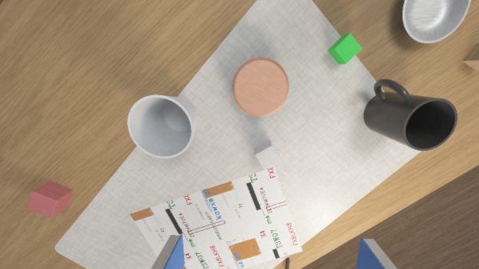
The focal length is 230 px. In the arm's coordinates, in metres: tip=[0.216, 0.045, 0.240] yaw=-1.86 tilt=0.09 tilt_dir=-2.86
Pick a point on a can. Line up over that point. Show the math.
Can: at (260, 86)
Going straight down, the gripper lands at: (252, 129)
Offset right in the picture ~ 0.011 m
Offset up in the picture ~ 0.073 m
Picture right, in the arm's axes = (cos(yaw), sin(yaw)) = (cos(-1.86), sin(-1.86)) = (-0.285, -0.958)
Picture up, in the arm's axes = (-sin(yaw), cos(yaw)) = (0.958, -0.285)
Move = offset right * picture right + offset up * picture up = 0.011 * (-0.285, -0.958) + 0.073 * (0.958, -0.285) = (0.067, -0.031) m
Goal = tip + move = (0.216, 0.045) + (0.067, -0.031) = (0.283, 0.014) m
Length of the move = sqrt(0.067**2 + (-0.031)**2) = 0.074 m
Lined up already (within 0.02 m)? 0.074 >= 0.02, so no
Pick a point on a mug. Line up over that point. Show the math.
Mug: at (421, 124)
Going straight down, the gripper lands at: (252, 129)
Offset right in the picture ~ 0.254 m
Offset up in the picture ~ 0.022 m
Picture right, in the arm's axes = (cos(yaw), sin(yaw)) = (cos(-1.86), sin(-1.86)) = (-0.285, -0.958)
Picture up, in the arm's axes = (-sin(yaw), cos(yaw)) = (0.958, -0.285)
Move = offset right * picture right + offset up * picture up = 0.254 * (-0.285, -0.958) + 0.022 * (0.958, -0.285) = (-0.051, -0.250) m
Goal = tip + move = (0.216, 0.045) + (-0.051, -0.250) = (0.165, -0.205) m
Length of the move = sqrt((-0.051)**2 + (-0.250)**2) = 0.255 m
Lined up already (within 0.02 m)? 0.255 >= 0.02, so no
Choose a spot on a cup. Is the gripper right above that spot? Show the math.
Cup: at (162, 125)
Going straight down, the gripper lands at: (252, 129)
Offset right in the picture ~ -0.145 m
Offset up in the picture ~ 0.010 m
Picture right, in the arm's axes = (cos(yaw), sin(yaw)) = (cos(-1.86), sin(-1.86)) = (-0.285, -0.958)
Picture up, in the arm's axes = (-sin(yaw), cos(yaw)) = (0.958, -0.285)
Move = offset right * picture right + offset up * picture up = -0.145 * (-0.285, -0.958) + 0.010 * (0.958, -0.285) = (0.051, 0.136) m
Goal = tip + move = (0.216, 0.045) + (0.051, 0.136) = (0.267, 0.181) m
Length of the move = sqrt(0.051**2 + 0.136**2) = 0.145 m
Lined up (within 0.02 m)? 0.145 >= 0.02, so no
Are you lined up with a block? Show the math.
Block: at (267, 155)
Going straight down, the gripper lands at: (252, 129)
Offset right in the picture ~ 0.025 m
Offset up in the picture ~ -0.034 m
Picture right, in the arm's axes = (cos(yaw), sin(yaw)) = (cos(-1.86), sin(-1.86)) = (-0.285, -0.958)
Picture up, in the arm's axes = (-sin(yaw), cos(yaw)) = (0.958, -0.285)
Move = offset right * picture right + offset up * picture up = 0.025 * (-0.285, -0.958) + (-0.034) * (0.958, -0.285) = (-0.040, -0.014) m
Goal = tip + move = (0.216, 0.045) + (-0.040, -0.014) = (0.176, 0.031) m
Length of the move = sqrt((-0.040)**2 + (-0.014)**2) = 0.042 m
Lined up (within 0.02 m)? 0.042 >= 0.02, so no
